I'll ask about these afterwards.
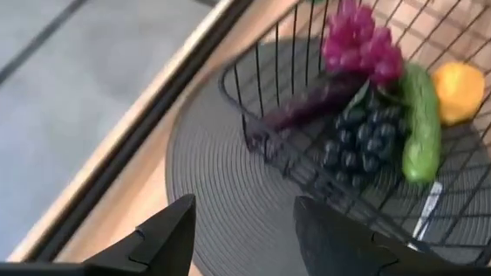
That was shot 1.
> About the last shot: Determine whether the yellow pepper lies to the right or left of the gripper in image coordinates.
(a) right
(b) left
(a) right
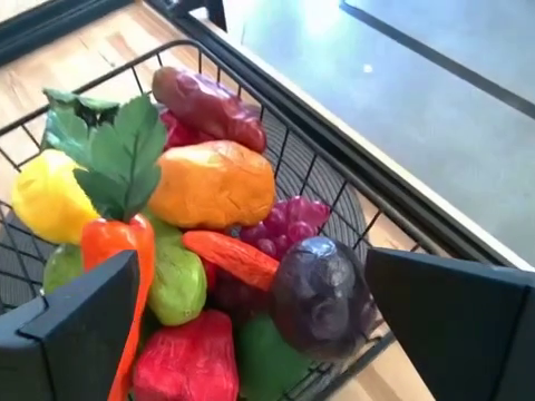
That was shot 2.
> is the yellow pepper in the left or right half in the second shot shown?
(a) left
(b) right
(a) left
